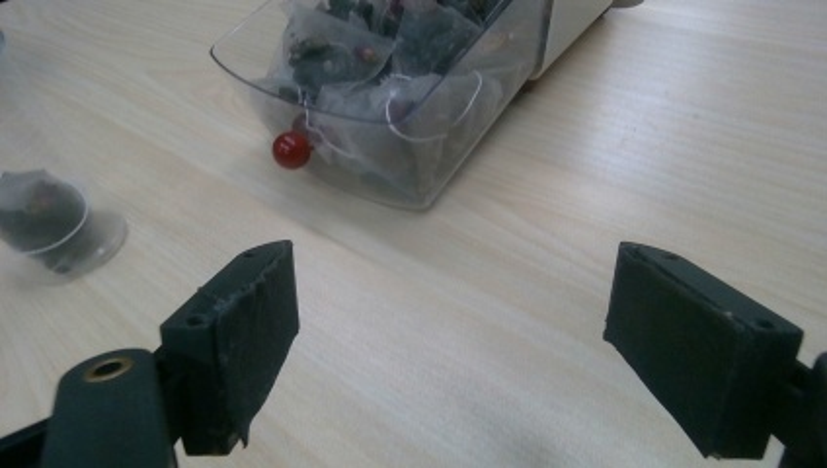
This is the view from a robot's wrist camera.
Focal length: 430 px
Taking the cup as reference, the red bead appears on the right side in the photo.
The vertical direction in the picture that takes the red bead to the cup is down.
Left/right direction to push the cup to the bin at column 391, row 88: right.
